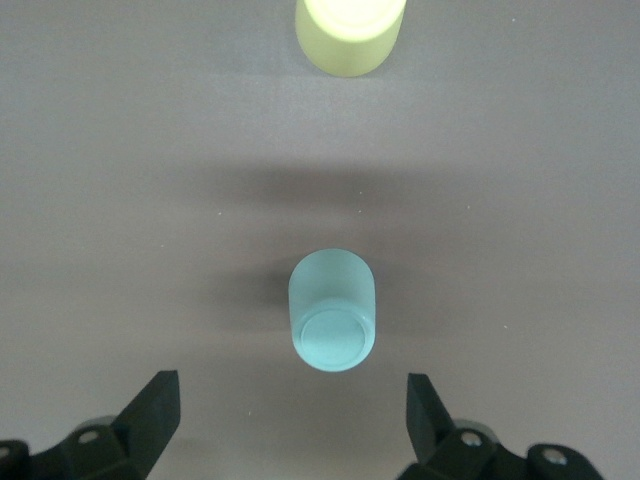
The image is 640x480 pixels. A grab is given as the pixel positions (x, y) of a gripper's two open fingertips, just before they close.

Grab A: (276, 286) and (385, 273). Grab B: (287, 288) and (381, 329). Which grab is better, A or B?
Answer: B

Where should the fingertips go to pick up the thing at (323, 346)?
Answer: [[278, 313], [386, 307]]

